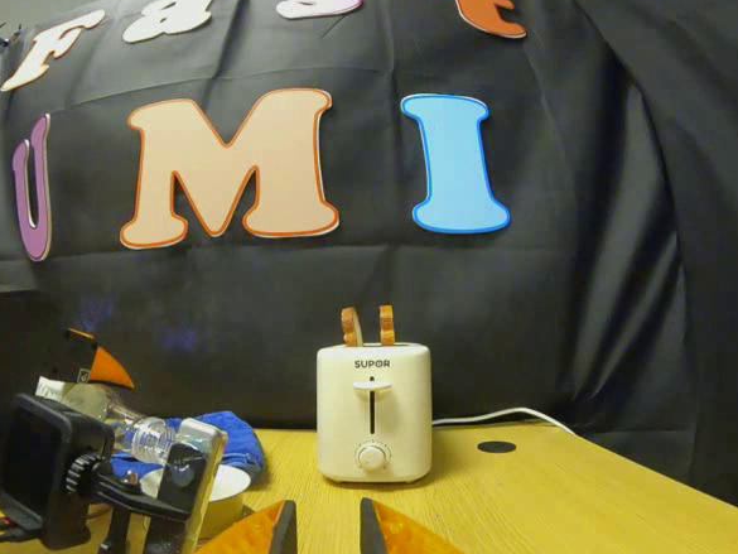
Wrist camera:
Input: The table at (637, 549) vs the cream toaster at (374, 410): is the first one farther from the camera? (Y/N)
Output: N
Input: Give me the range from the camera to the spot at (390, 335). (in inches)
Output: It's about 19 inches away.
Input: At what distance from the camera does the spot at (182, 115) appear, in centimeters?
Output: Somewhere near 66 centimeters.
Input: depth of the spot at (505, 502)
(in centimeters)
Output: Its depth is about 31 centimeters.
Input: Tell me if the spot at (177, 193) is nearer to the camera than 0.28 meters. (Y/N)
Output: N
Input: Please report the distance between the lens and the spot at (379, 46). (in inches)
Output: I'd say 28 inches.
